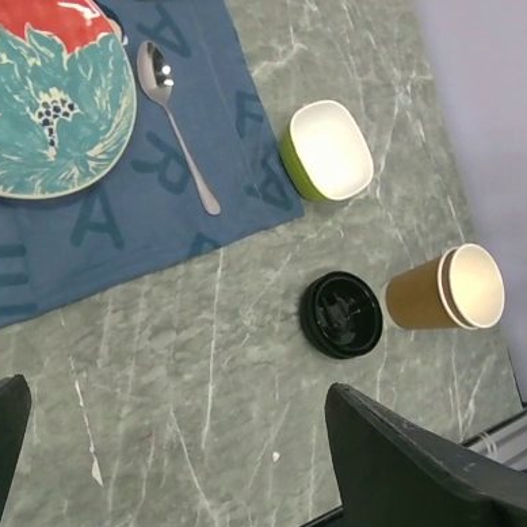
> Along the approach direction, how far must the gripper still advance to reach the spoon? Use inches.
16.4 inches.
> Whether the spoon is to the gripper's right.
No.
